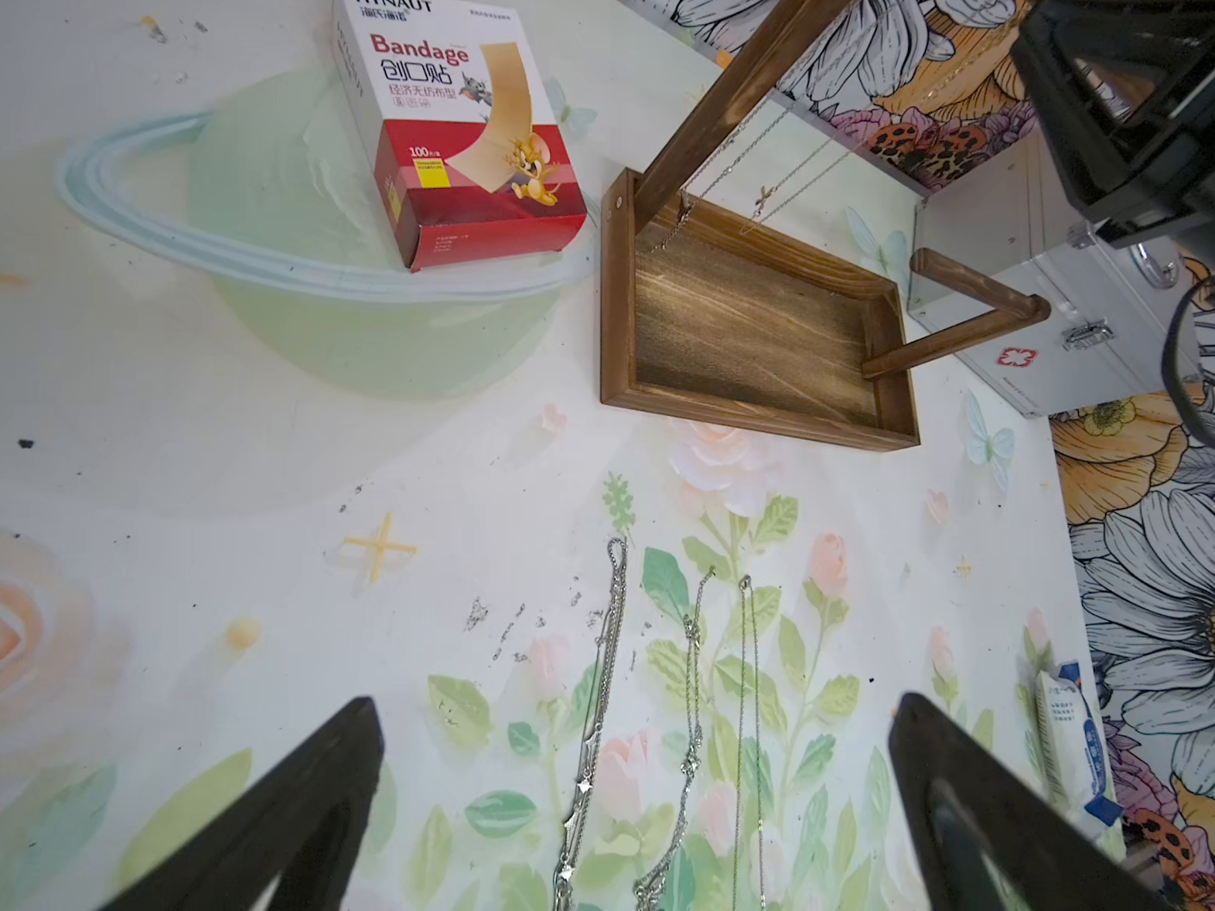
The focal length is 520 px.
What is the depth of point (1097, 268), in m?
0.463
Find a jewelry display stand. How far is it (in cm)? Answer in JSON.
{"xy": [749, 330], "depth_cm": 43.2}
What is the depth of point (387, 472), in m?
0.274
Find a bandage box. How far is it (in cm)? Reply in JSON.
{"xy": [455, 121], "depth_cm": 28.7}
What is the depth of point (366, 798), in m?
0.092
